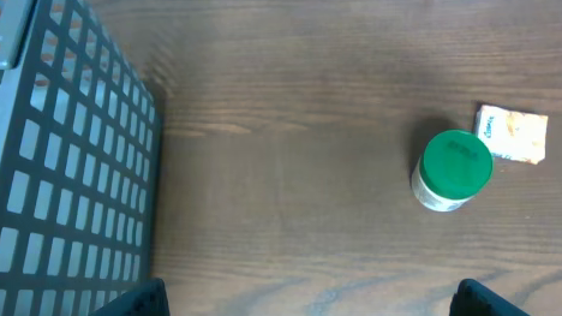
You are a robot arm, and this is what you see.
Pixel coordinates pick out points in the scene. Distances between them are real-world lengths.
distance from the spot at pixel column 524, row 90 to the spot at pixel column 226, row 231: 16in
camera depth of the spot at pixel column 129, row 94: 16in
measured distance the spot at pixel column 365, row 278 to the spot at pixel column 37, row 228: 12in
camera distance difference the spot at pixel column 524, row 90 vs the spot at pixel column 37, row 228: 8in
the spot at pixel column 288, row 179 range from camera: 19in
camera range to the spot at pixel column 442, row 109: 18in
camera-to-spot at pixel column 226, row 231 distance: 18in
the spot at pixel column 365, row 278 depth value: 17in
